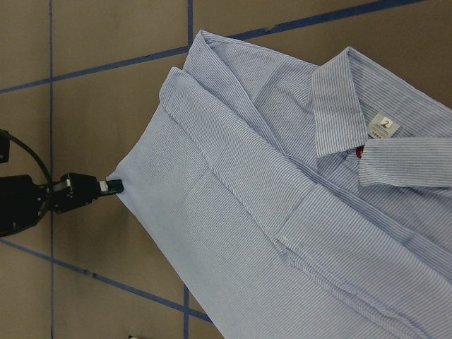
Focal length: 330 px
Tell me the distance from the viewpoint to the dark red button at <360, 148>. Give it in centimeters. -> 34.5 cm
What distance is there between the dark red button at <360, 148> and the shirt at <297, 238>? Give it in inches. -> 4.7 in
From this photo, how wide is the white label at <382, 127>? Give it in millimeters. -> 24 mm
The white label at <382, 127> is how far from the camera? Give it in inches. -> 13.2 in
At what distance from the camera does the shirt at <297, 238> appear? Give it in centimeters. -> 37.2 cm
